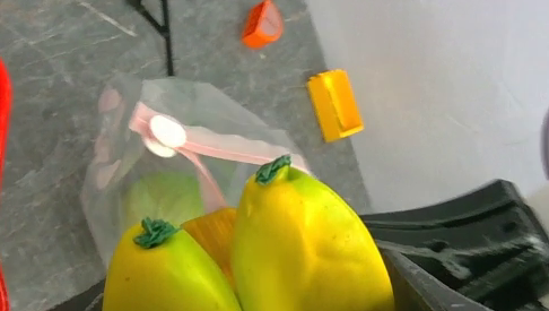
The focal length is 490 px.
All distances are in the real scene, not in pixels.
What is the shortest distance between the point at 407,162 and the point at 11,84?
573mm

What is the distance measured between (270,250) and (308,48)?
0.712 metres

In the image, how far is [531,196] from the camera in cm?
25.4

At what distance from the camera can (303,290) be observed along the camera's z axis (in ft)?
0.319

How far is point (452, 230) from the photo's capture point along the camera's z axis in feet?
0.770

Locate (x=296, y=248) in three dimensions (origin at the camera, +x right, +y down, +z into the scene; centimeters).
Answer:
(0.5, 1.9, 9.9)

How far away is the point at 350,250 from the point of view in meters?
0.102

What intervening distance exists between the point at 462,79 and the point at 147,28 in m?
0.440

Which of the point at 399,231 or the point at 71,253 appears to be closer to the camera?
the point at 399,231

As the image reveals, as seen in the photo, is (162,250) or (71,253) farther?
(71,253)

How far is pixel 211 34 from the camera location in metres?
0.639

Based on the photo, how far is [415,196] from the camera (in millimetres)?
793

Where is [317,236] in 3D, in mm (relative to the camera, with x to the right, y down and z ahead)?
(9, 17, 100)

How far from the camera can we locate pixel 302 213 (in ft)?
0.329

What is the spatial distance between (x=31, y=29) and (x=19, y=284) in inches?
9.29

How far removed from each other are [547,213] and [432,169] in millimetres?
537

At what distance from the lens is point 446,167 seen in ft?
2.464

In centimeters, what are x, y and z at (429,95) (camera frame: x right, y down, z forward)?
(23.4, -8.9, 74.7)

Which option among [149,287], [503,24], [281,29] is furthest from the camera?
[281,29]

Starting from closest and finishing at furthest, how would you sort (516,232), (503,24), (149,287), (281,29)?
(149,287) < (516,232) < (503,24) < (281,29)

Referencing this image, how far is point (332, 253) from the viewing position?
0.329ft

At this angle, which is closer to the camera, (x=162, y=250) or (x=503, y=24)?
(x=162, y=250)

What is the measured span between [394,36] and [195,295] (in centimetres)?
73.1
